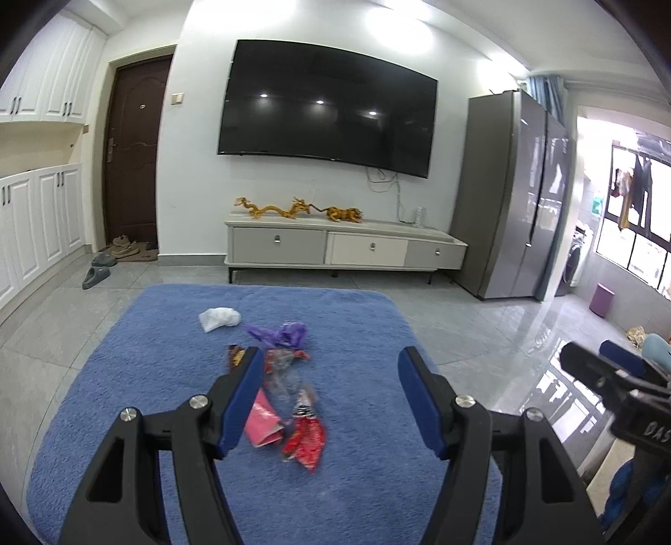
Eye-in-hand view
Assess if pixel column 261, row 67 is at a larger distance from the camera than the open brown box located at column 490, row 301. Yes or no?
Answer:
I don't see any open brown box in this image.
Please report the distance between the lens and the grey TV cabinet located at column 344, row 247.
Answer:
1.68 m
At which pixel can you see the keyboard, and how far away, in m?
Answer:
This image doesn't seem to have a keyboard in it.
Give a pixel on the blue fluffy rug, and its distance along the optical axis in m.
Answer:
column 357, row 482, 0.21 m
